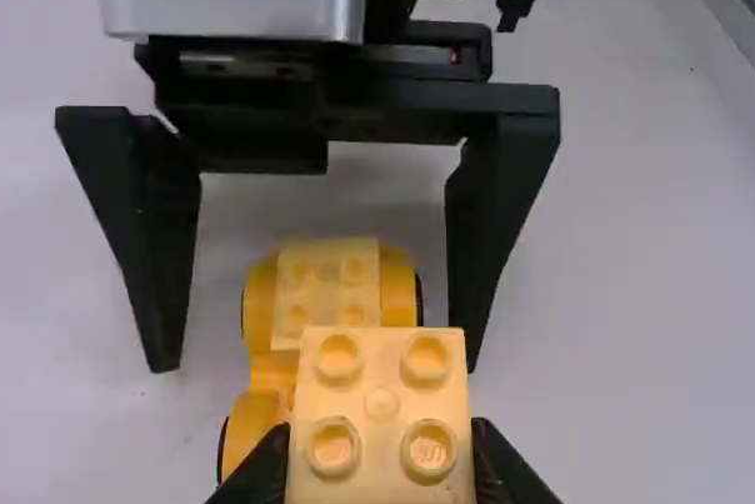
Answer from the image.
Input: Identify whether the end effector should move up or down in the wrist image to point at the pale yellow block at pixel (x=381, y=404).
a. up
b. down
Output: a. up
